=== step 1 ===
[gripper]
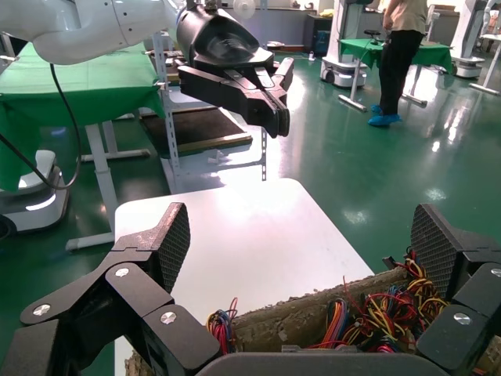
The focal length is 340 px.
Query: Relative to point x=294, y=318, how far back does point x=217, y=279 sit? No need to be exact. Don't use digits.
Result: thirty-eight centimetres
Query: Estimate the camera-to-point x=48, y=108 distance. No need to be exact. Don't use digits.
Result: one hundred twenty-nine centimetres
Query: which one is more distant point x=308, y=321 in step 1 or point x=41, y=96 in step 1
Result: point x=41, y=96 in step 1
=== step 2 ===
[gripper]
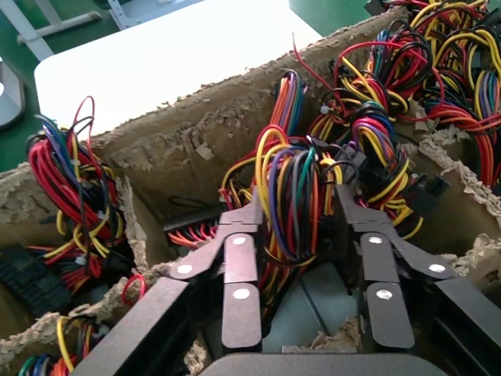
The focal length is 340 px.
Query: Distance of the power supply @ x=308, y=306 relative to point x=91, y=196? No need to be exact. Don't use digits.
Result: seventeen centimetres
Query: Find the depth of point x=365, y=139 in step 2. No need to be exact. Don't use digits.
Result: seventeen centimetres
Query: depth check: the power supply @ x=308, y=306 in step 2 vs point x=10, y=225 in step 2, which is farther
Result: the power supply @ x=308, y=306 in step 2
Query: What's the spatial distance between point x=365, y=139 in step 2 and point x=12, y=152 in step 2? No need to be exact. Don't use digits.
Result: one hundred seventy-five centimetres
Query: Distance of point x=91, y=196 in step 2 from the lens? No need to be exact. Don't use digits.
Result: twenty centimetres
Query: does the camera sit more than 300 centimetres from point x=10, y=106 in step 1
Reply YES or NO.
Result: NO
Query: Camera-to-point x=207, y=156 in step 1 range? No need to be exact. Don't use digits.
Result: one hundred eighty-three centimetres
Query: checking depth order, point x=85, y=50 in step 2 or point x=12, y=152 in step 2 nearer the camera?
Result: point x=85, y=50 in step 2
